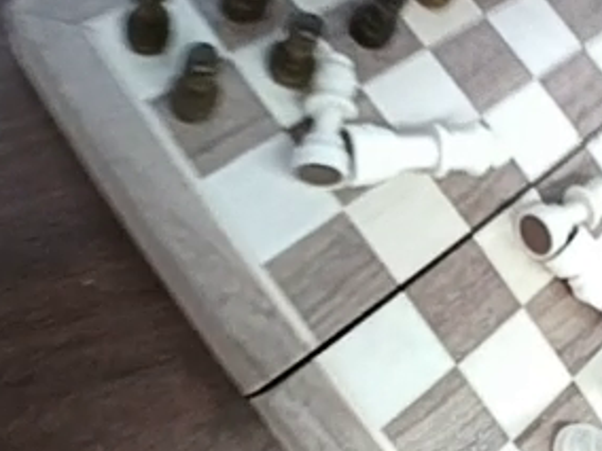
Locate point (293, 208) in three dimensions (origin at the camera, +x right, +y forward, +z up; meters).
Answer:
(-0.002, 0.208, 0.005)

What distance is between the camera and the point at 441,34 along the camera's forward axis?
0.785ft

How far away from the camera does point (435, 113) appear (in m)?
0.23

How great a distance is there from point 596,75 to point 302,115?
0.392 feet

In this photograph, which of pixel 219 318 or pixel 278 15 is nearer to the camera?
pixel 219 318

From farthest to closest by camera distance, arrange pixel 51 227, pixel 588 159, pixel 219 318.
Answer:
pixel 588 159, pixel 51 227, pixel 219 318

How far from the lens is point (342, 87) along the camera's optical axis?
8.39 inches

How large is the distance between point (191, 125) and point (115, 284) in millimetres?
54

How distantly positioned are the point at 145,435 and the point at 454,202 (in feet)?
0.39

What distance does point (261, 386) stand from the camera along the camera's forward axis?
0.19m

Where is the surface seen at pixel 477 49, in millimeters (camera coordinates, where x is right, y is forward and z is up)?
(62, 241, 62)

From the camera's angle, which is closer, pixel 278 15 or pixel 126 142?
pixel 126 142

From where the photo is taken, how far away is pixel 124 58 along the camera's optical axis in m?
0.21

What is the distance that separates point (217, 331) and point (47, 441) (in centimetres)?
6.3

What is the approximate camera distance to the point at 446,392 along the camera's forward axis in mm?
203

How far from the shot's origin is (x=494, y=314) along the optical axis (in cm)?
21.4

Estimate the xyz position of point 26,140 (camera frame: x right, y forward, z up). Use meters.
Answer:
(-0.090, 0.221, 0.027)

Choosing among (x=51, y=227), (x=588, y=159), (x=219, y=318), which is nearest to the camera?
(x=219, y=318)

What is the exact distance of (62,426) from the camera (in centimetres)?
20.0

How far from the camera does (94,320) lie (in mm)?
211

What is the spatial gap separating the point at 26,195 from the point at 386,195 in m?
0.11

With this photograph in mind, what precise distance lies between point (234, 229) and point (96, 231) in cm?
4.8

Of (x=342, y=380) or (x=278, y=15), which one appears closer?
(x=342, y=380)
